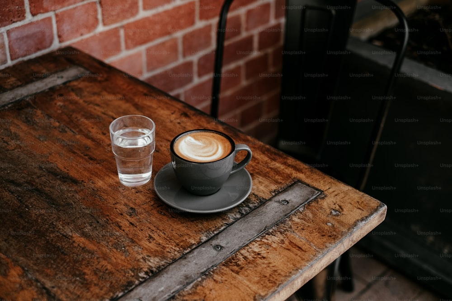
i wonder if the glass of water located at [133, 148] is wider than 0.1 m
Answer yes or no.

no

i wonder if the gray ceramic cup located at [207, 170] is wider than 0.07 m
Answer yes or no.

yes

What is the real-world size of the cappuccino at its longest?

0.085 m

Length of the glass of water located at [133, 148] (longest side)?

0.105 m

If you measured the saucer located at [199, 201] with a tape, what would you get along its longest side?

0.134 m

